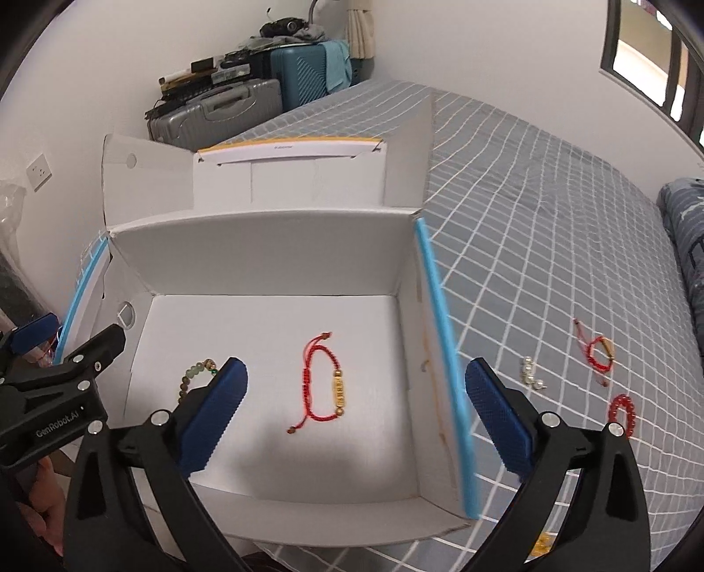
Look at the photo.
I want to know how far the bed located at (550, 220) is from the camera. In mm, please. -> 479 millimeters
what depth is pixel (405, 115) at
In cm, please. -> 76.0 centimeters
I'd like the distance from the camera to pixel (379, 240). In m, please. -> 0.245 meters
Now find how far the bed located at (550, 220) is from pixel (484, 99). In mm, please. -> 725 millimeters
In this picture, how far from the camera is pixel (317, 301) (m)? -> 0.307 meters
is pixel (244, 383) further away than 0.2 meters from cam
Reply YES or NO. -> NO
